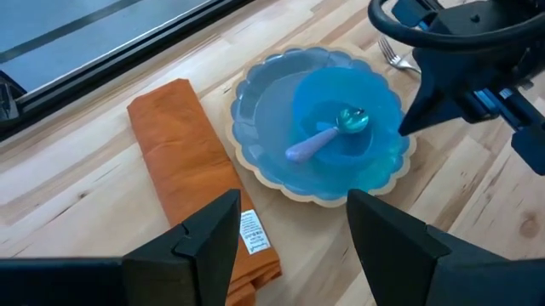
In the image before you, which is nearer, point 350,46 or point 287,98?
point 287,98

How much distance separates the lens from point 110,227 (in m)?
0.271

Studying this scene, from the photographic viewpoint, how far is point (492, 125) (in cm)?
36.6

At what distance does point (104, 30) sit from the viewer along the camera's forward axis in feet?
5.527

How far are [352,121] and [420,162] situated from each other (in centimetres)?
9.7

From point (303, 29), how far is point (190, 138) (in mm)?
251

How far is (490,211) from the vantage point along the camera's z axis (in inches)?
12.23

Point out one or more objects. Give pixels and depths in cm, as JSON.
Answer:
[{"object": "teal bowl", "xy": [325, 90], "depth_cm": 35.4}, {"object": "folded orange napkin", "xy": [180, 161], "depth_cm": 28.0}, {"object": "blue scalloped plate", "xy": [256, 102], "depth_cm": 34.8}]

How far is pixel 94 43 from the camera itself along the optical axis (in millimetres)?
1631

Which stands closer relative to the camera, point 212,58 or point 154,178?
point 154,178

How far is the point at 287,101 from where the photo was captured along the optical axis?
352mm

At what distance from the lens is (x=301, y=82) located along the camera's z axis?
354mm

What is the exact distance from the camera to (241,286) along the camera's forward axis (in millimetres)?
227

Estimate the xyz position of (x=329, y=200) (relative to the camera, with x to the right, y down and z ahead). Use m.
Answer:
(0.058, 0.046, 0.289)

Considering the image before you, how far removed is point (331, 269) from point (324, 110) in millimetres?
184

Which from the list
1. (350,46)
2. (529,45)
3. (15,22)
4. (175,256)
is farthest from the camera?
(15,22)

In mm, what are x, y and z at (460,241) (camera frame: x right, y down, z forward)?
(45, 21, 66)

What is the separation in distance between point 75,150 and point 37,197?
0.059 m
